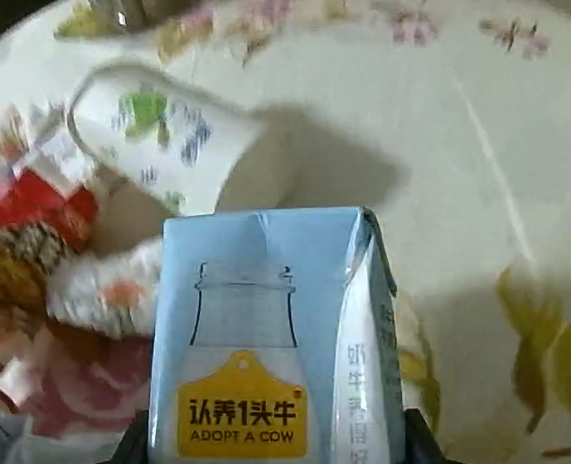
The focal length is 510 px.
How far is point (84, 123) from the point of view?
208 mm

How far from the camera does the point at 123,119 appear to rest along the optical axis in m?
0.203

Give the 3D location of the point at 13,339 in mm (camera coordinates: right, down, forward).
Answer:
(-108, 40, 179)

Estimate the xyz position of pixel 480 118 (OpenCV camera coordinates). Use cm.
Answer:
(9.8, -5.9, 24.1)

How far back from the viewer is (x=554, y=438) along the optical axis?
15.1 cm

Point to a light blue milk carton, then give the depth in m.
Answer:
[249,352], 0.104 m

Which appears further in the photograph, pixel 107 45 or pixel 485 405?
pixel 107 45

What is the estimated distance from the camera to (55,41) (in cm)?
40.0

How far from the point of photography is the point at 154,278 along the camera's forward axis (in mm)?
202

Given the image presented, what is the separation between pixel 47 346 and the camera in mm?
216

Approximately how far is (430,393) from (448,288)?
1.72 inches

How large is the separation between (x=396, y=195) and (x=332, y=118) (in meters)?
0.061

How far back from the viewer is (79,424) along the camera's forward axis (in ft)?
0.645

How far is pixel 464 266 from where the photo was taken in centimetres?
19.8

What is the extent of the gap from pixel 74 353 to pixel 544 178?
230 millimetres

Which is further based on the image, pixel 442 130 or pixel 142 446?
pixel 442 130

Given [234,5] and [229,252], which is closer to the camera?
[229,252]

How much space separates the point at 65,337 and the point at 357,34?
23.9 centimetres
